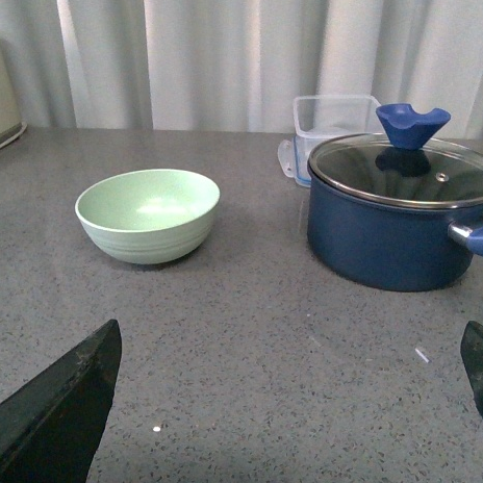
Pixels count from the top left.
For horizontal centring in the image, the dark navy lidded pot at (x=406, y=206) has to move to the left.
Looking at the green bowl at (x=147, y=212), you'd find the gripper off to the right in this shot.
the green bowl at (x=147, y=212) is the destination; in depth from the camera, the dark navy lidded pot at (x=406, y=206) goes farther
